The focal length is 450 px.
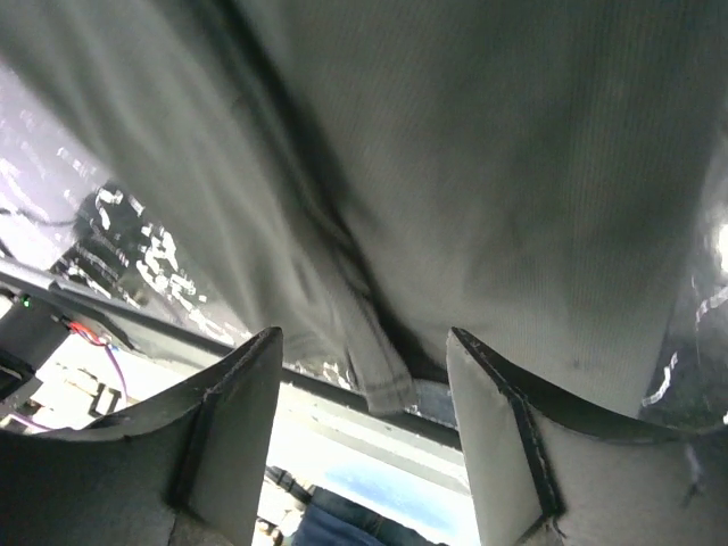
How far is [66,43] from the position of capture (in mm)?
144

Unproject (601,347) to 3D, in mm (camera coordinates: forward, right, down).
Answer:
(156, 82, 25)

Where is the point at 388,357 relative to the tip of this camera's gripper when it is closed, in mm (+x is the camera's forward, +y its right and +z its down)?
(51, 11, 16)

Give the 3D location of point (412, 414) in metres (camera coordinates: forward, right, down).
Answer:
(0.325, 0.032, 0.100)

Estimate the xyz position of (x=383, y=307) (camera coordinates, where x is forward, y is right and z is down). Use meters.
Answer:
(0.195, 0.007, 0.013)

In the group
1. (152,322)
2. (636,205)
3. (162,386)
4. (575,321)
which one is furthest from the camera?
(162,386)

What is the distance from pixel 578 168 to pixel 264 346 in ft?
0.31

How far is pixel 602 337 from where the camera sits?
0.15 meters

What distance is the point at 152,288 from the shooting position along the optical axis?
31.0 cm

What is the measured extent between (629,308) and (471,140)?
0.242 ft

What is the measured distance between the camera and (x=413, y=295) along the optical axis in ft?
0.59

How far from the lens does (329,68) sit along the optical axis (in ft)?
0.37

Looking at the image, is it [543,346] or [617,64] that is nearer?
[617,64]

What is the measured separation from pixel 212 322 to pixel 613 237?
270 millimetres

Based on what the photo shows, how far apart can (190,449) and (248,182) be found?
0.10 m

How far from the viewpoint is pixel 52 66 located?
157mm

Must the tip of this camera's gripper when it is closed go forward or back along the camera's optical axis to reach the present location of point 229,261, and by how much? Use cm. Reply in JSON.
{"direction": "forward", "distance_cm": 6.4}

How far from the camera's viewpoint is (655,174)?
99mm

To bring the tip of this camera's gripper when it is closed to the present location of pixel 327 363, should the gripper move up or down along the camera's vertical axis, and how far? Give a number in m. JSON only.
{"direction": "down", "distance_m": 0.036}

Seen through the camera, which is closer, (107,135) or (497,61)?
(497,61)

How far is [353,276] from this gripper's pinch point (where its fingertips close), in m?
0.03

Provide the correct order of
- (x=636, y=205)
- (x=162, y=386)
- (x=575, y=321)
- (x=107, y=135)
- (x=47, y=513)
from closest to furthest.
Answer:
(x=47, y=513)
(x=636, y=205)
(x=575, y=321)
(x=107, y=135)
(x=162, y=386)

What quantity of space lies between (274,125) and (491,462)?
10.7 cm

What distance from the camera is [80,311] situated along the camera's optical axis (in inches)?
17.30

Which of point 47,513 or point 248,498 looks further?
point 248,498

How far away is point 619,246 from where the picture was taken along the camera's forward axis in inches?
4.67

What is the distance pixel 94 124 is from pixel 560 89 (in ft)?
0.56
